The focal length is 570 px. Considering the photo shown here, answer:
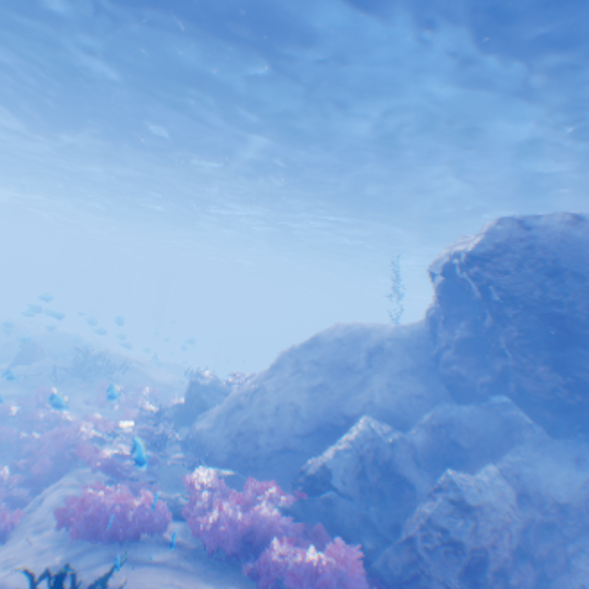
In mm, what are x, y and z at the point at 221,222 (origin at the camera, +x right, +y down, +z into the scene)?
(-5702, -5387, 42270)

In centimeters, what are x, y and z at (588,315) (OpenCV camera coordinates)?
(481, 33, 1067)

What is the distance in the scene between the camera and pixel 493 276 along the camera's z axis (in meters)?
11.1

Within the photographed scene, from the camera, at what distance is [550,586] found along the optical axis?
421 inches

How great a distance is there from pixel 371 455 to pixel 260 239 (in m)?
36.4

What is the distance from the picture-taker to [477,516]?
967cm

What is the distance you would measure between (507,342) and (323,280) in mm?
58399

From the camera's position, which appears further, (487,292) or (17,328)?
(17,328)

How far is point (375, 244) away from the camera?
40.2 metres

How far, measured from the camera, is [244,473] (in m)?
13.5

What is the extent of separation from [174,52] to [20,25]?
4528 mm

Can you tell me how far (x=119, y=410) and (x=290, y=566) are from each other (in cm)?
1494

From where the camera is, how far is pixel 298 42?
1415 cm

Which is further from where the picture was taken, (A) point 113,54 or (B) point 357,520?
(A) point 113,54

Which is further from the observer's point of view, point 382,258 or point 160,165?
point 382,258

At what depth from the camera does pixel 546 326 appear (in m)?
11.1

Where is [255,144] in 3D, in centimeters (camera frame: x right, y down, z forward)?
(-169, -600, 2259)

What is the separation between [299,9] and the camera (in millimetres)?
12717

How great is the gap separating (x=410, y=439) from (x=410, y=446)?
14 cm

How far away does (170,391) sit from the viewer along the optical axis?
2511cm

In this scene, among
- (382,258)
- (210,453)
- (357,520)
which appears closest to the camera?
(357,520)

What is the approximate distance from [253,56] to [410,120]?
219 inches

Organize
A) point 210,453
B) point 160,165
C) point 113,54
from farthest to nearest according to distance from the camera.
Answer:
point 160,165 → point 113,54 → point 210,453
